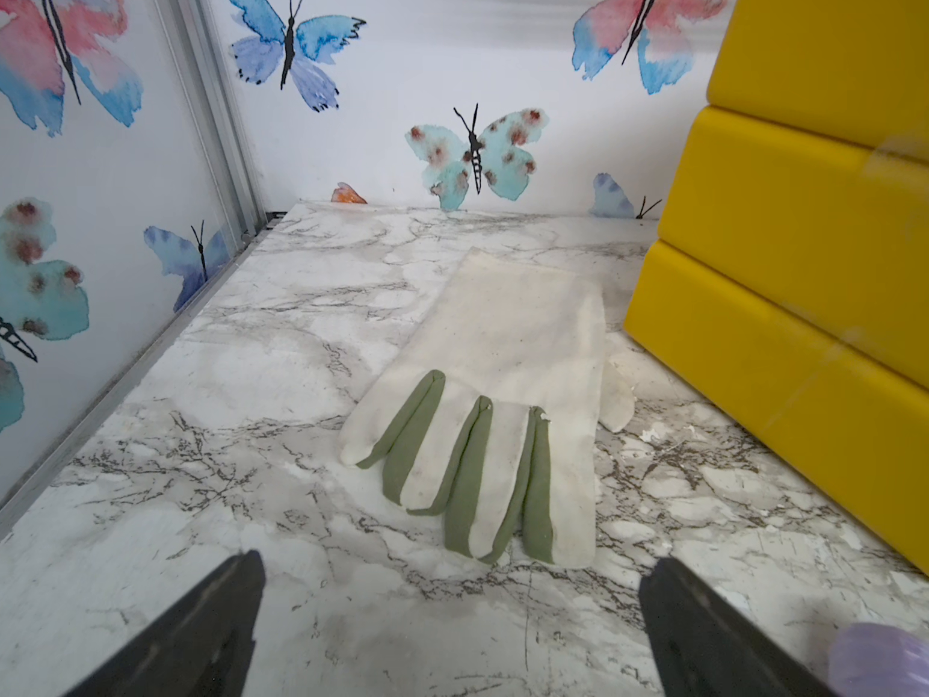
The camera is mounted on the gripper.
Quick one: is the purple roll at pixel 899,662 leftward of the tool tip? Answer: no
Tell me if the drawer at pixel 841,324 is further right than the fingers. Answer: yes
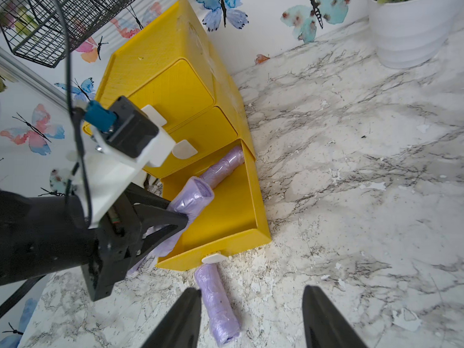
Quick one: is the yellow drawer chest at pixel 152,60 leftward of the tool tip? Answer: yes
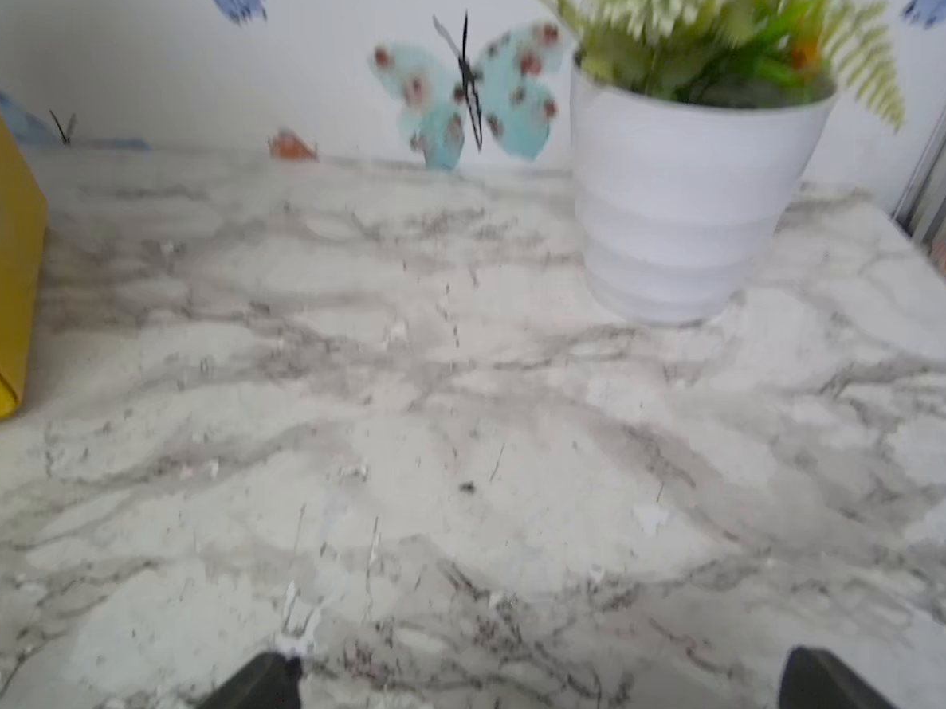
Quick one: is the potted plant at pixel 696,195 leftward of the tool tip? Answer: no
